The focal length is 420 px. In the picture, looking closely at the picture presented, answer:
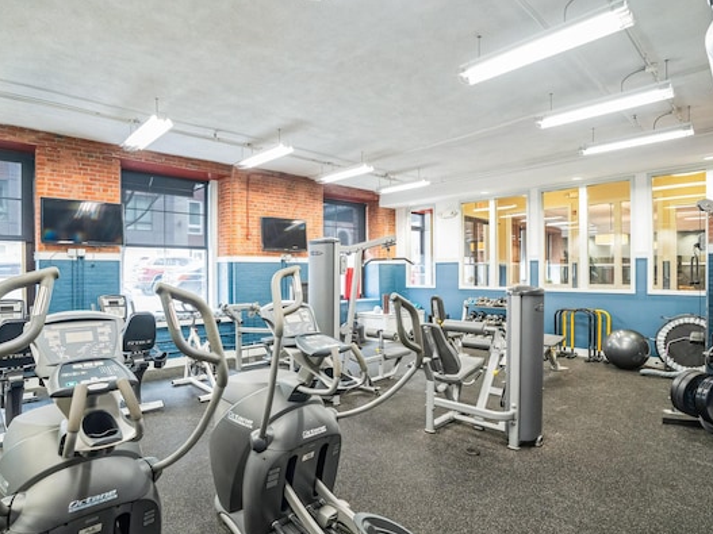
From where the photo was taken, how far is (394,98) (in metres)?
4.63

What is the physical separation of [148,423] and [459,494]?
3.00 meters

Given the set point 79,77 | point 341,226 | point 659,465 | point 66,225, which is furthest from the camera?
point 341,226

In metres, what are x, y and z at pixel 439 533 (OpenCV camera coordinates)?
(0.46, 1.50, 2.35)

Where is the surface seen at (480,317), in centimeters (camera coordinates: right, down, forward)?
(222, 90, 761)

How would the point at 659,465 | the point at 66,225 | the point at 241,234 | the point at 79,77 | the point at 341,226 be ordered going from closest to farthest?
1. the point at 659,465
2. the point at 79,77
3. the point at 66,225
4. the point at 241,234
5. the point at 341,226

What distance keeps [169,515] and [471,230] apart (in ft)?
26.4

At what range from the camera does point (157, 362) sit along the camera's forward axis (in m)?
4.41

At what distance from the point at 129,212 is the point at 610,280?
799 cm

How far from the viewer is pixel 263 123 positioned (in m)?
5.32

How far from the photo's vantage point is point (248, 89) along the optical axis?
4347mm

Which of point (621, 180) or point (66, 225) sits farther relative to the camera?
point (621, 180)

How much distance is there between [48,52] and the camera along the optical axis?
11.3ft

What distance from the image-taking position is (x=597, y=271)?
7476 millimetres

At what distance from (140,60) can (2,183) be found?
3.24m

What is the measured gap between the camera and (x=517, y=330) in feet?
11.6

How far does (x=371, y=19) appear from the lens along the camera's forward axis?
321cm

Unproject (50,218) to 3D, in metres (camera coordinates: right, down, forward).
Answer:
(-3.96, -0.63, 5.27)

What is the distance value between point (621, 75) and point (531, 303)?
2552 millimetres

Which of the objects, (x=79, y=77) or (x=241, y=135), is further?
(x=241, y=135)

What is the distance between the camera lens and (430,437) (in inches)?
148

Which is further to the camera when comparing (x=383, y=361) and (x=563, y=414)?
(x=383, y=361)

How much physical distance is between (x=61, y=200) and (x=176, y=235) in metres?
1.85
